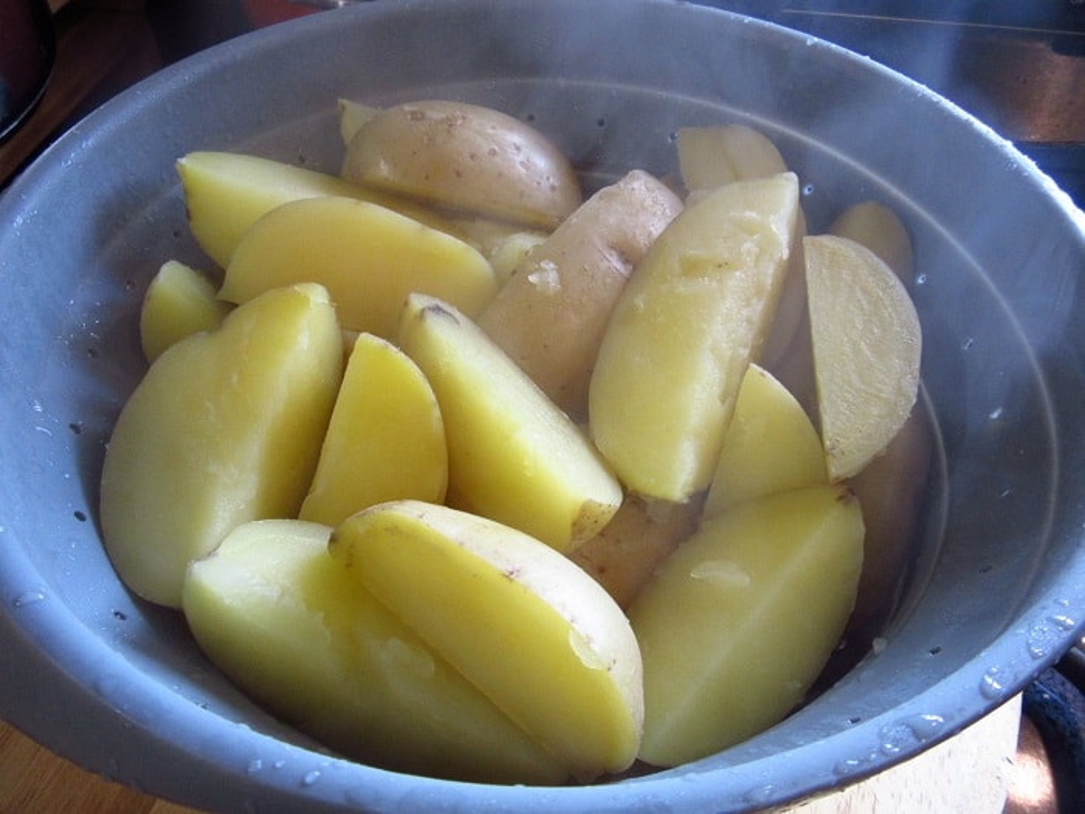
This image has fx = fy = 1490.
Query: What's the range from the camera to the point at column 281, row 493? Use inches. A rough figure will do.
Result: Around 14 in.
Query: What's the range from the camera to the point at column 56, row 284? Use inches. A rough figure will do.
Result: Around 15 in.
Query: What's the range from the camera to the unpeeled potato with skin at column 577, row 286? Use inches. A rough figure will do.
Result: Around 15 in.
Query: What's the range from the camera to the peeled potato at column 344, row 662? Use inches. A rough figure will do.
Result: Around 13 in.
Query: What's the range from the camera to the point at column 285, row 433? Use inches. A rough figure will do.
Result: Around 14 in.
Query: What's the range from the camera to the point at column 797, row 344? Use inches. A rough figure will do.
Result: Around 16 in.
